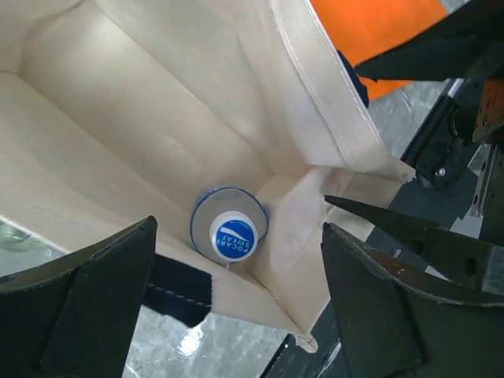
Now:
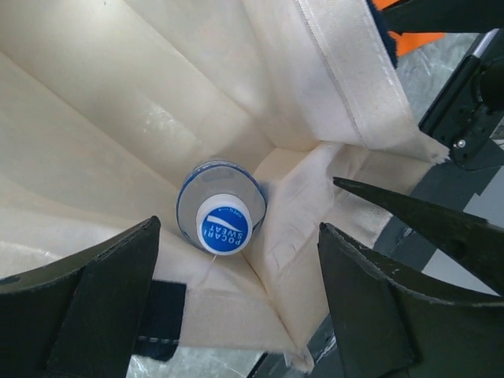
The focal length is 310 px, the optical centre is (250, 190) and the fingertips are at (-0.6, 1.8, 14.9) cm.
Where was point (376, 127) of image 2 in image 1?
[356, 153]
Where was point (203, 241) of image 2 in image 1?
[216, 249]
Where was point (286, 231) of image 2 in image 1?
[287, 241]
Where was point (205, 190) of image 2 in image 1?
[217, 208]
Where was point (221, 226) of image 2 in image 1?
[232, 236]
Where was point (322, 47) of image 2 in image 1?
[310, 91]
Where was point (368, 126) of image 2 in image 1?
[350, 152]
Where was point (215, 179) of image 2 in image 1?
[225, 199]
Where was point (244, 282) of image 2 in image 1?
[253, 286]
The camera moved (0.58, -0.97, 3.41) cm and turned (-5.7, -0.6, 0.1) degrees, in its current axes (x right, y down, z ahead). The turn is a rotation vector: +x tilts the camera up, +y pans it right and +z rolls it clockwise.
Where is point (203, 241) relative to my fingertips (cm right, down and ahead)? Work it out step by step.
In image 1: (216, 249)
Lens distortion: small
Without the rotation = (216, 249) rotated by (5.7, 0.6, -0.1) degrees = (220, 218)
Shift in y = 218 - 241 = -23 px
Pixels from centre = 218 - 190 = 28 px
Depth = (focal length * move down - pixels from centre * move ahead) / shift = (310 * (-0.97) - 28 * 3.41) / (-23) = (-300.7 - 95.48) / (-23) = -396.18 / (-23) = 17.2 cm
Right of the camera = (x - centre x) * depth / focal length = (203 - 250) * 17.2 / 310 = -2.6 cm
Down from the camera = (y - centre y) * depth / focal length = (241 - 190) * 17.2 / 310 = 2.8 cm
Offset = (right, down, depth) - fingertips = (-2.6, 2.8, 17.2) - (-0.6, 1.8, 14.9) = (-2.0, 1.0, 2.3) cm
Would the fingertips close on that exact spot? no
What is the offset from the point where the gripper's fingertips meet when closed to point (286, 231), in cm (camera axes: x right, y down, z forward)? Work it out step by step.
In image 1: (287, 241)
Lens distortion: small
Without the rotation = (287, 241) rotated by (5.7, 0.6, -0.1) degrees = (290, 210)
Shift in y = 210 - 231 = -21 px
Pixels from centre = 210 - 190 = 20 px
Depth = (focal length * move down - pixels from centre * move ahead) / shift = (310 * (-0.97) - 20 * 3.41) / (-21) = (-300.7 - 68.2) / (-21) = -368.9 / (-21) = 17.6 cm
Right of the camera = (x - centre x) * depth / focal length = (286 - 250) * 17.6 / 310 = 2.0 cm
Down from the camera = (y - centre y) * depth / focal length = (231 - 190) * 17.6 / 310 = 2.3 cm
Offset = (right, down, depth) - fingertips = (2.0, 2.3, 17.6) - (-0.6, 1.8, 14.9) = (2.6, 0.5, 2.7) cm
Would the fingertips close on that exact spot? no
